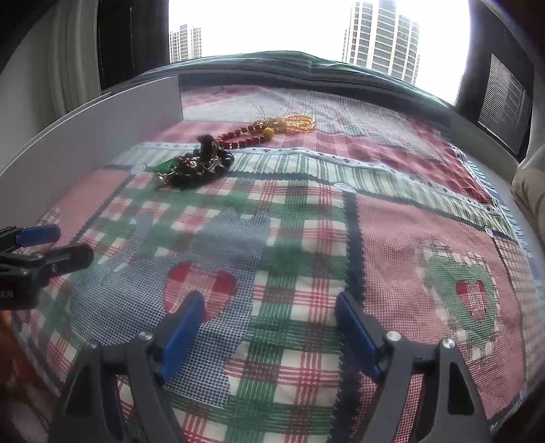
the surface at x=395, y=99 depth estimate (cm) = 46
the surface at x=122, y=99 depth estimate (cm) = 21
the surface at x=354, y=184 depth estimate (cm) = 20
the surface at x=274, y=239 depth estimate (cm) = 15
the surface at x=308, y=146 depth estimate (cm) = 25
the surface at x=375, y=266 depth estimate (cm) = 13
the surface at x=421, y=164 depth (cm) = 26
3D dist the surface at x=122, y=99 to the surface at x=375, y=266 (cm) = 38
